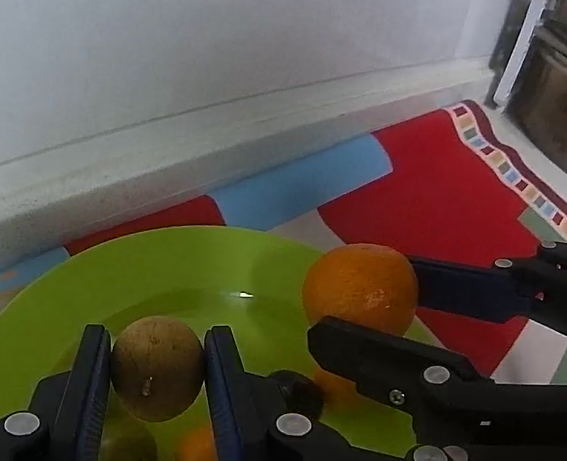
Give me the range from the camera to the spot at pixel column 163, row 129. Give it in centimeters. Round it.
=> That's 23 cm.
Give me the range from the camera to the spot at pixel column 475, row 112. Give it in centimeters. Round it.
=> That's 45 cm.
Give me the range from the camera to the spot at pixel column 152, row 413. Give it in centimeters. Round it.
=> That's 10 cm.
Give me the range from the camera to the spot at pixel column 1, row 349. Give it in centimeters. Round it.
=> That's 15 cm.
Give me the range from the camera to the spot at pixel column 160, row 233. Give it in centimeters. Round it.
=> That's 22 cm.
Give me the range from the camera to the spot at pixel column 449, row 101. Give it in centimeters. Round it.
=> That's 44 cm.
